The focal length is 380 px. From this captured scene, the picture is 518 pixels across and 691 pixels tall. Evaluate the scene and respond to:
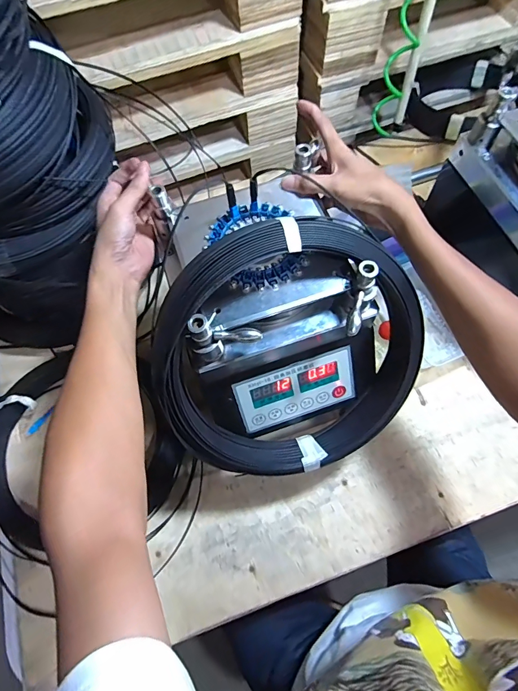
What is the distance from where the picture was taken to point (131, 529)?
0.28m

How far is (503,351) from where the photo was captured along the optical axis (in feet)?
1.19

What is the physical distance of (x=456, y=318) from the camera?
397 mm

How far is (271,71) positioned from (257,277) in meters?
0.61

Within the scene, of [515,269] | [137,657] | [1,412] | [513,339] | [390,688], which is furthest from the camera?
[1,412]

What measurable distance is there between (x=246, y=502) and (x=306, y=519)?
92 mm

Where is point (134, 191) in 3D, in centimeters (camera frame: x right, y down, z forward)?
(-13.9, -17.2, 42.2)

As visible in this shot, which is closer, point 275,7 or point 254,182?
point 254,182

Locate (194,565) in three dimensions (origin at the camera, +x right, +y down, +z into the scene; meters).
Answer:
(-0.090, 0.310, 0.534)

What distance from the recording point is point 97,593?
0.23 metres

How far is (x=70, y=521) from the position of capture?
25.9 cm

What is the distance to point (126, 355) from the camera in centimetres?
37.5

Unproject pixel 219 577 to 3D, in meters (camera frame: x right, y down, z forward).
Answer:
(-0.055, 0.323, 0.526)

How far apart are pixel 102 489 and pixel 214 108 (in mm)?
800

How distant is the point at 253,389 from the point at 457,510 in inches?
14.28

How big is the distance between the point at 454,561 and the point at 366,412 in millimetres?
316

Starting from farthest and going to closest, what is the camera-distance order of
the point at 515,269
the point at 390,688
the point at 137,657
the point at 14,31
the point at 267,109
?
the point at 267,109, the point at 515,269, the point at 14,31, the point at 390,688, the point at 137,657

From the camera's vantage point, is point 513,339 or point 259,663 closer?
point 513,339

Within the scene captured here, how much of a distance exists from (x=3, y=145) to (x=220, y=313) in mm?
317

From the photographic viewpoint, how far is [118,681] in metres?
0.19

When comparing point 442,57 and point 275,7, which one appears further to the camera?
point 442,57

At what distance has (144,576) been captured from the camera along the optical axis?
254mm

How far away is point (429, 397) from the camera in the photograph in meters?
0.62
